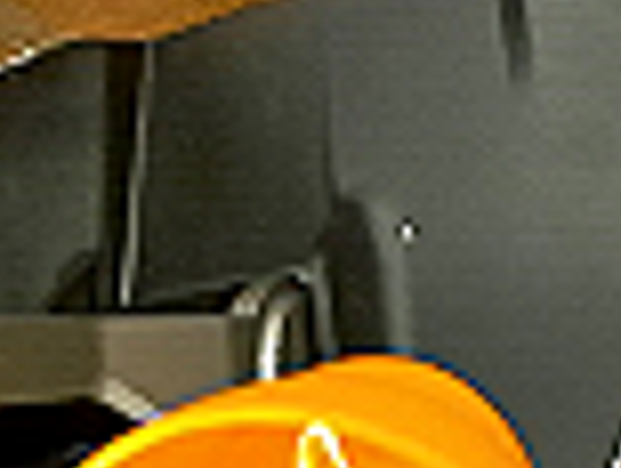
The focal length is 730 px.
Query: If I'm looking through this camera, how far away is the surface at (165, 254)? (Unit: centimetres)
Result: 56.7 cm
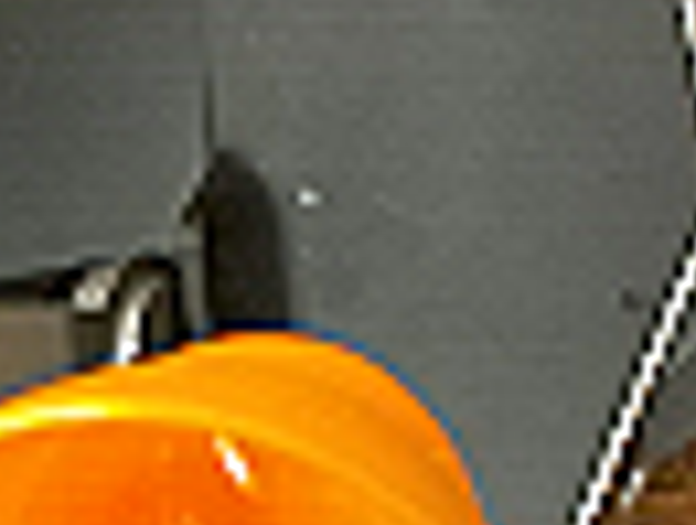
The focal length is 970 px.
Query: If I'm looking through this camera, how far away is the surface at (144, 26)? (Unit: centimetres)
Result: 54.6 cm
